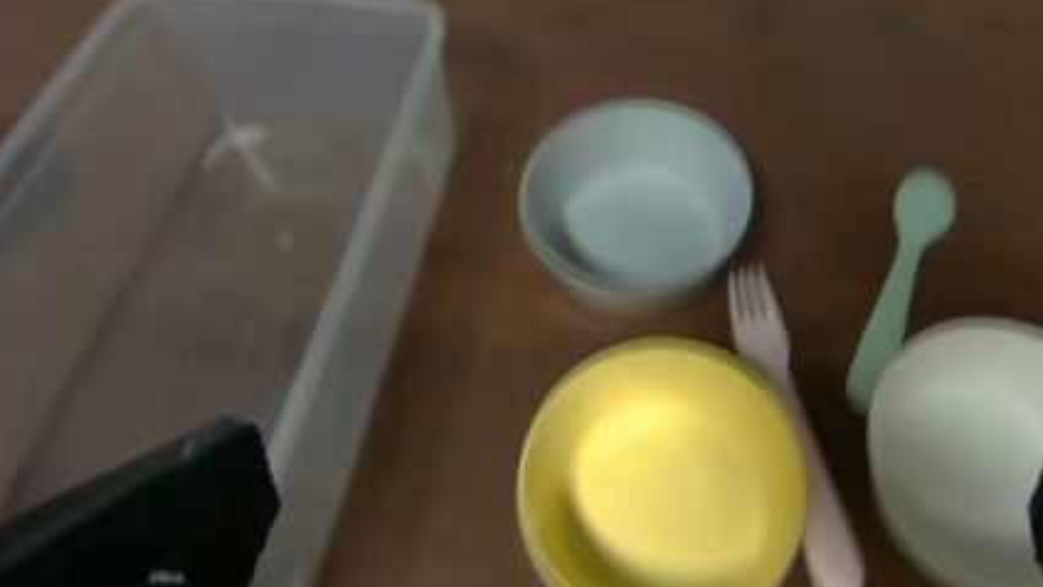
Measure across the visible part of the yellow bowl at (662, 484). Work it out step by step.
Real span ≈ 11.8 cm
Edges: (519, 489), (805, 489)
Span in pixels = 805 − 519 = 286 px
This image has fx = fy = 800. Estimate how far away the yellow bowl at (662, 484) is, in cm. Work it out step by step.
Distance from the camera = focal length × real span / span in pixels = 800 × 11.8 / 286 = 33.0 cm
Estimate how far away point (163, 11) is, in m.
0.424
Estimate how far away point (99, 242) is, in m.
0.407
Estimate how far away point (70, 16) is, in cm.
54.2
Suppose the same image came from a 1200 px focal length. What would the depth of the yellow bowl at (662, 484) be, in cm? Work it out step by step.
Distance from the camera = focal length × real span / span in pixels = 1200 × 11.8 / 286 = 49.5 cm
